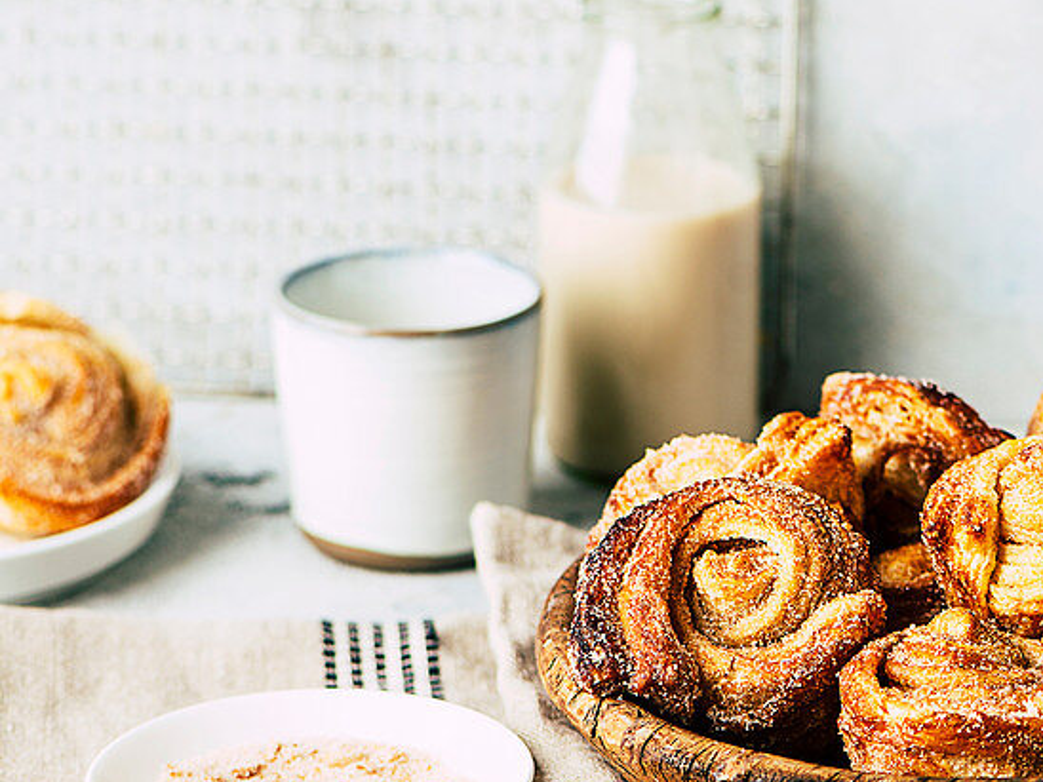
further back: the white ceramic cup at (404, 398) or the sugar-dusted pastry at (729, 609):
white ceramic cup
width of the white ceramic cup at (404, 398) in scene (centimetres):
7.8
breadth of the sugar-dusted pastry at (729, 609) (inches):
3.0
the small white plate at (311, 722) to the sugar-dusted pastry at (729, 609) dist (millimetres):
133
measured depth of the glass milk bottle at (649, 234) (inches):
40.0
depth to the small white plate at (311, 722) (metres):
0.840
